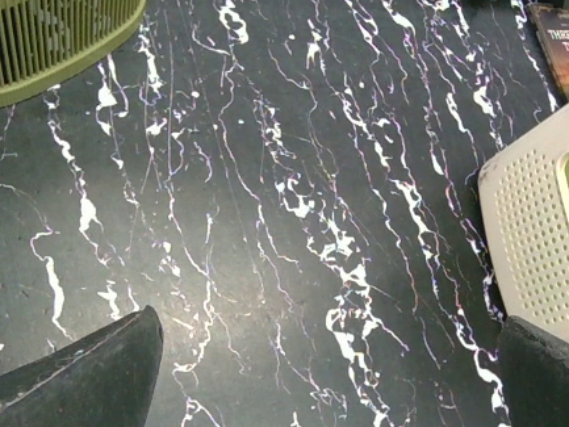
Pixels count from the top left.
1. Tell me the distance between the camera and the basket seen at (536, 243). Give it in millimetres.
551 mm.
2. Compute the depth of the point at (351, 266) in camera coordinates. Give it in millimetres.
549 mm.
3. How far away from the viewer does the point at (304, 74) sit? Give it in millimetres.
608 mm.
